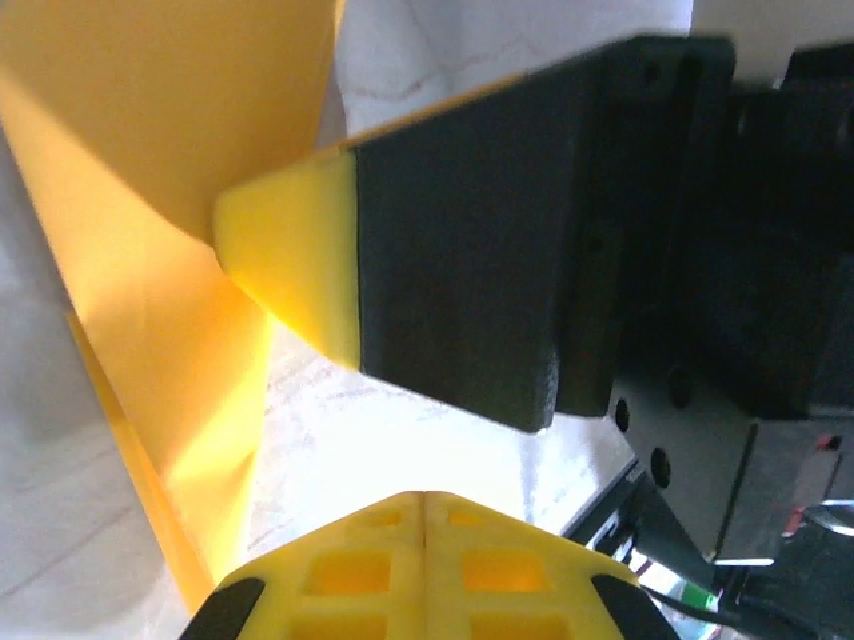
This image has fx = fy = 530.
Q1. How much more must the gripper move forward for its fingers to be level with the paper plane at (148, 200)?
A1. Looking down the gripper's axis, the fingertips are behind the paper plane at (148, 200) by 24 mm.

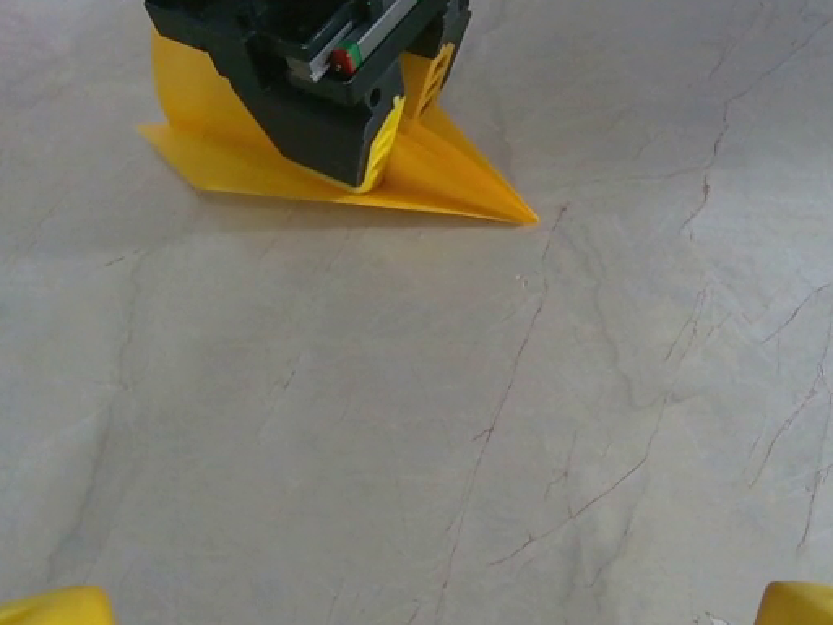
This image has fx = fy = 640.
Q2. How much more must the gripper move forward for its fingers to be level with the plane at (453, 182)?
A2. Looking down the gripper's axis, the fingertips are behind the plane at (453, 182) by 194 mm.

